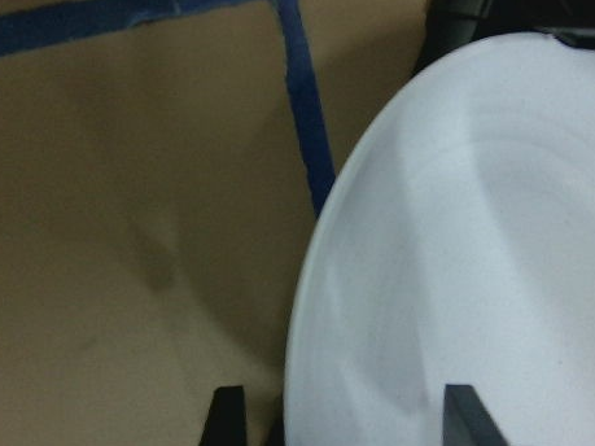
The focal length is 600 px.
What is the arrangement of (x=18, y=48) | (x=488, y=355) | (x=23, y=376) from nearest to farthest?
1. (x=18, y=48)
2. (x=23, y=376)
3. (x=488, y=355)

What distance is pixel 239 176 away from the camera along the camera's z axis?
181 mm

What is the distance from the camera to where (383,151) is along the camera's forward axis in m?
0.170

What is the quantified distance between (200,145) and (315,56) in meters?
0.044

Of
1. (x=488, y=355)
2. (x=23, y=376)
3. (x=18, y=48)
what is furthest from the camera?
(x=488, y=355)

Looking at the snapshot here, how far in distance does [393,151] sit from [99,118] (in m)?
0.083

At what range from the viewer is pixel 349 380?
17.7 cm

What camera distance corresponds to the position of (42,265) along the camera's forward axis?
16.7 cm

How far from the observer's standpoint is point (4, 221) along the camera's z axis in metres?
0.160

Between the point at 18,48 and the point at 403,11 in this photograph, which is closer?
the point at 18,48

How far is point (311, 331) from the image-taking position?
16.4 cm

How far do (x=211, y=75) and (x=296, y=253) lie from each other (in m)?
0.062

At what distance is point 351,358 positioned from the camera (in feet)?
0.583

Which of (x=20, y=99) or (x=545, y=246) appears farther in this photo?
(x=545, y=246)

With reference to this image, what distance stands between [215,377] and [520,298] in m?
0.107

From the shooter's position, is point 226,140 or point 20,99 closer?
point 20,99

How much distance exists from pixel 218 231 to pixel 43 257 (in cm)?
5.0

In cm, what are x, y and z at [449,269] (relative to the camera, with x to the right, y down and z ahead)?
(4.9, 1.5, 19.6)

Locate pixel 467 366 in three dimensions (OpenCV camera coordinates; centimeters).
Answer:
(5.7, 4.8, 20.3)

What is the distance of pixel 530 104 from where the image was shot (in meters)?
0.188

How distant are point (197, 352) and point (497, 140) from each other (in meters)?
0.116

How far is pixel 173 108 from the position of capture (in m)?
0.169

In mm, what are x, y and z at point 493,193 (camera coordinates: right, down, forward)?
(64, -10, 196)
